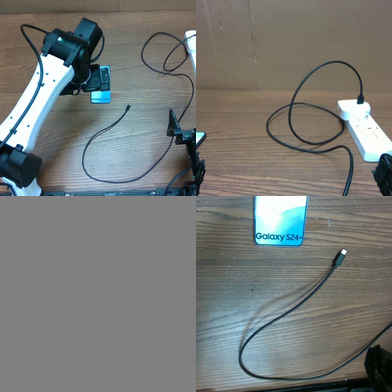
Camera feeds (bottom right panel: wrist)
To be level with the thin black charger at <289, 311>, the gripper must still advance 20.9 cm.
Centering the tool tip on the thin black charger at <289, 311> calls for a sideways translation of 3.0 cm to the right.
